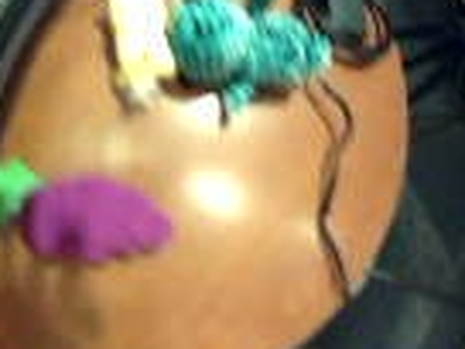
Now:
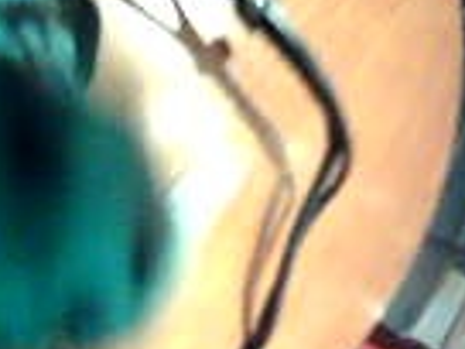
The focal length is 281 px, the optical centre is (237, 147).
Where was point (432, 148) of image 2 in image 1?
[391, 145]
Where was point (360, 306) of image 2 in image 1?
[366, 215]
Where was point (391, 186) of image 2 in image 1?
[371, 152]
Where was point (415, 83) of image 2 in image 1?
[377, 115]
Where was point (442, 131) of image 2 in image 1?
[396, 139]
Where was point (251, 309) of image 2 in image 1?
[321, 182]
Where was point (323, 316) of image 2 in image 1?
[348, 206]
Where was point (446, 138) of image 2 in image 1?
[400, 143]
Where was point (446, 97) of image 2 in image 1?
[396, 124]
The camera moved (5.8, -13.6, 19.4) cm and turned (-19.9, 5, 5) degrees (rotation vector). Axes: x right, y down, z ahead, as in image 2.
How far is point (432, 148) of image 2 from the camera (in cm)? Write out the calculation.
Match in image 1: (391, 145)
Lens distortion: too large to triangulate
Depth ≈ 13.4 cm
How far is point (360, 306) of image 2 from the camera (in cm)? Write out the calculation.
Match in image 1: (366, 215)
Lens distortion: too large to triangulate
Depth ≈ 13.7 cm
